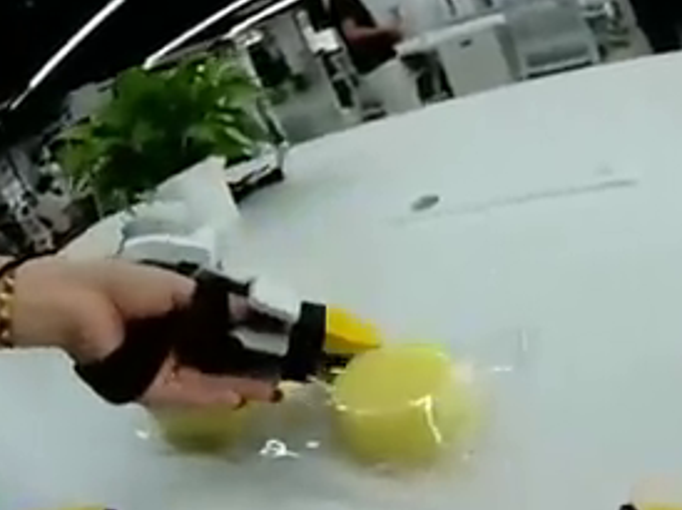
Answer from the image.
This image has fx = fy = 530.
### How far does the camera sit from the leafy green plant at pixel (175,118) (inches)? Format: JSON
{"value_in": 30.1}

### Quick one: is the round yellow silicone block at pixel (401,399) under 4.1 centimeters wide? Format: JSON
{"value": false}

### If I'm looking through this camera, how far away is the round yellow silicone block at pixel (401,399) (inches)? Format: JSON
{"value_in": 10.7}

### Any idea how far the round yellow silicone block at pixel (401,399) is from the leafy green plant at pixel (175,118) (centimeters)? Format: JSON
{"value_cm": 67.3}

